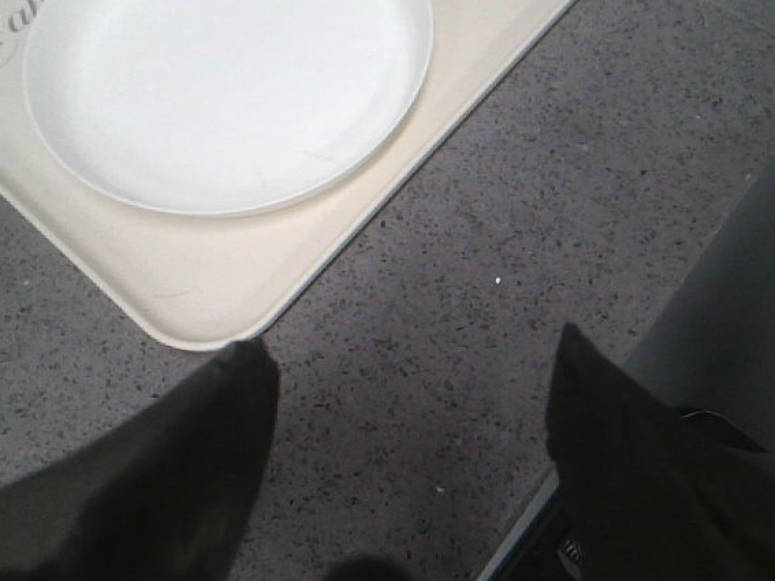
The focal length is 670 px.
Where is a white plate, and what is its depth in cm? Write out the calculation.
Position in the image: (209, 75)
Edges: (23, 77), (423, 77)
Apparent span = 423 - 23 = 400 px
Physical span: about 17.7 cm
Distance from the camera = focal length * physical span / apparent span = 670 * 17.7 / 400 = 29.6 cm
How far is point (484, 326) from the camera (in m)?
0.266
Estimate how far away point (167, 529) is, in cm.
8.2
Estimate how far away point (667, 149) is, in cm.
29.6
